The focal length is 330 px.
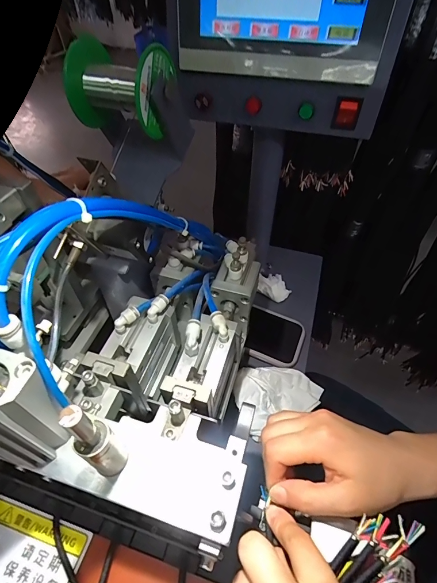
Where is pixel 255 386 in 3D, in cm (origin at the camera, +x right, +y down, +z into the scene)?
(4.6, 11.9, 41.7)

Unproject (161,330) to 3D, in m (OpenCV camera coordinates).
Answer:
(-0.056, 0.039, 0.326)

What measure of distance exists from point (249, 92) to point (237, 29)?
56 mm

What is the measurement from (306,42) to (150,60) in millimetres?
156

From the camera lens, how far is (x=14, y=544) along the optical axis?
23.8 centimetres

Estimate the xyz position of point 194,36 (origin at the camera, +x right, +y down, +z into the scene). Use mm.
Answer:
(-25, -263, 343)

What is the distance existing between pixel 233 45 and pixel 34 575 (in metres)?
0.480

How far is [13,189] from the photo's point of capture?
24.4 centimetres

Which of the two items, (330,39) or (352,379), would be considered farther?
(352,379)

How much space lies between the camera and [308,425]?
25.5 cm

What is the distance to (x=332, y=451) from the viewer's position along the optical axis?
9.23 inches

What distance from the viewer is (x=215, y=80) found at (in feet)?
1.192

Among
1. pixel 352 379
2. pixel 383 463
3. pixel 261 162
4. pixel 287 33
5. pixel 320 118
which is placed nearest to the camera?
pixel 383 463

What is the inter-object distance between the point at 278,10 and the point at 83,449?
1.489 ft

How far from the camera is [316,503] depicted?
22.6cm

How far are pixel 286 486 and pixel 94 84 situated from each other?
0.360 metres

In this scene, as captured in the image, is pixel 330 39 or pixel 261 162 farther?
pixel 261 162

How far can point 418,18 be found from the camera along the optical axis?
444 millimetres

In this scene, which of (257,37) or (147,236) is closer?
(147,236)

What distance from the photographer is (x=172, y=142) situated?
32.7cm

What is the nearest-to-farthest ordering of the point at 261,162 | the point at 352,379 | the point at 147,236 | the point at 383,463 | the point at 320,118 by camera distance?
the point at 383,463 < the point at 147,236 < the point at 320,118 < the point at 261,162 < the point at 352,379

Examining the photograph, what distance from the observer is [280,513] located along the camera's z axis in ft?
0.771
